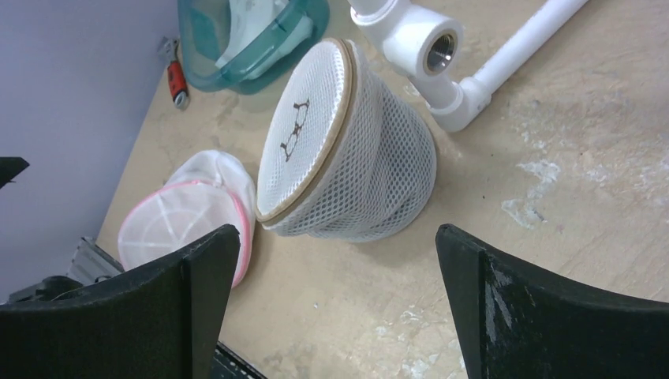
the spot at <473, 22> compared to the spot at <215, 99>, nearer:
spot at <473, 22>
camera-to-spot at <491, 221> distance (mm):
299
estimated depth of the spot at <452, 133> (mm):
340
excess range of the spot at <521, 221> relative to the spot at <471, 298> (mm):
174
